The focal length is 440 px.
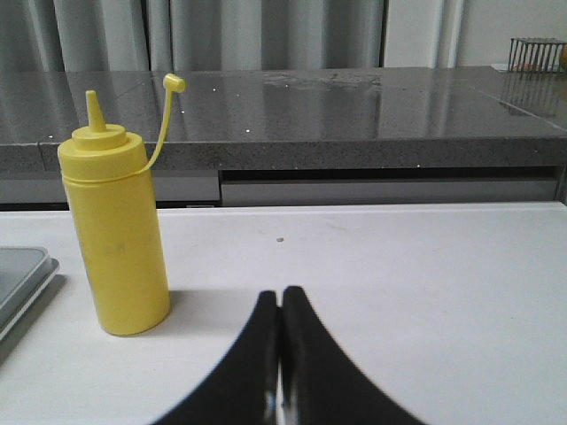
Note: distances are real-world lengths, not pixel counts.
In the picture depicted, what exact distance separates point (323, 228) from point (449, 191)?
7.67 inches

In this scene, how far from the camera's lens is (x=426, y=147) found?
0.561 meters

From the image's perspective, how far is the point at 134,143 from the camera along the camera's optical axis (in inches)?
13.07

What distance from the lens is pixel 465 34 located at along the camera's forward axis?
1.073 m

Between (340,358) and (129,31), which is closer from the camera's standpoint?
(340,358)

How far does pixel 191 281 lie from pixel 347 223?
0.212m

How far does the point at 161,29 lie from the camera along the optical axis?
107.1cm

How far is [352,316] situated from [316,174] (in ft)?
0.845

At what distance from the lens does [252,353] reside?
8.0 cm

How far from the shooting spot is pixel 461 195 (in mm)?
606

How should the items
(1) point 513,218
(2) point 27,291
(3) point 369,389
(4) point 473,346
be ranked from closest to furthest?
(3) point 369,389 < (4) point 473,346 < (2) point 27,291 < (1) point 513,218

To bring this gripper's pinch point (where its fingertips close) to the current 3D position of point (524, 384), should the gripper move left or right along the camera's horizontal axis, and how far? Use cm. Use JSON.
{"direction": "right", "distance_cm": 17.6}

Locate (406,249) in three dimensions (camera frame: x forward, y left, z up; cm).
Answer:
(49.5, -14.2, -5.3)

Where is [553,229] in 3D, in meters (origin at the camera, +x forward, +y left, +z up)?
(0.530, -0.328, -0.033)

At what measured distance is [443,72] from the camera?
101.0cm

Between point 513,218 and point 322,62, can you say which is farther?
point 322,62

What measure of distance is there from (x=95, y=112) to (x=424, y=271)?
0.344 m

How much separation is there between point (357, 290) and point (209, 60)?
89.0cm

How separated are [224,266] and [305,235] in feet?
0.360

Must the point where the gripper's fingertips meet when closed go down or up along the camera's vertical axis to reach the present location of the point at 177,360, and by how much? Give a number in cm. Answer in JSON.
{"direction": "down", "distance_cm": 9.5}

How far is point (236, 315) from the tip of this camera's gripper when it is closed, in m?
0.294

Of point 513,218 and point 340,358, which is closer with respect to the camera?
point 340,358

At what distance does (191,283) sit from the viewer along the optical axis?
44.3cm

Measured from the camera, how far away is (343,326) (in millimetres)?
383

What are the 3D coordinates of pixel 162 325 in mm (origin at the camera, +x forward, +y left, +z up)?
(387, 104, -109)

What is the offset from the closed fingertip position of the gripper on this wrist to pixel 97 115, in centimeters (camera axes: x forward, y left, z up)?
(20.8, 13.8, 9.6)

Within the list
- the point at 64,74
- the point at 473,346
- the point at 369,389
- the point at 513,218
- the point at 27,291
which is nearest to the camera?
the point at 369,389
